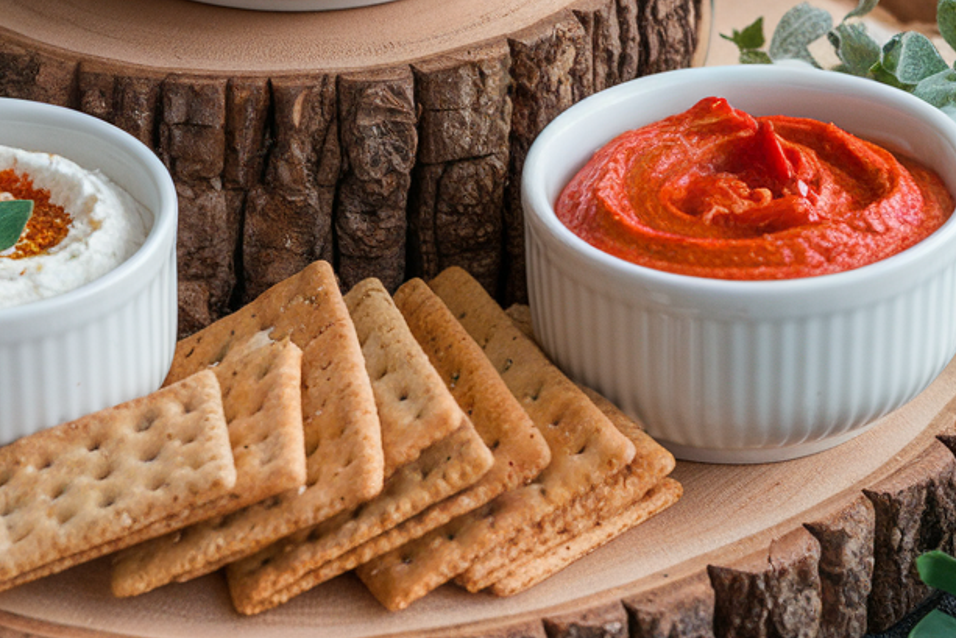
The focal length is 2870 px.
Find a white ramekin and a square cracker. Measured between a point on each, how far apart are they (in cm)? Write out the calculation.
White ramekin: pixel (754, 326), depth ≈ 60.8 cm
Square cracker: pixel (526, 501), depth ≈ 61.0 cm
Gap in the image plane ≈ 6.1 cm
Depth gap = 61.0 - 60.8 = 0.2 cm
Total distance = √(gap in the image plane² + depth gap²) = √(6.1² + 0.2²) = 6.1 cm
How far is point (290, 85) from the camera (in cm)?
66.6
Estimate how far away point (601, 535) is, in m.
0.615
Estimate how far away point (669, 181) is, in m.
0.641
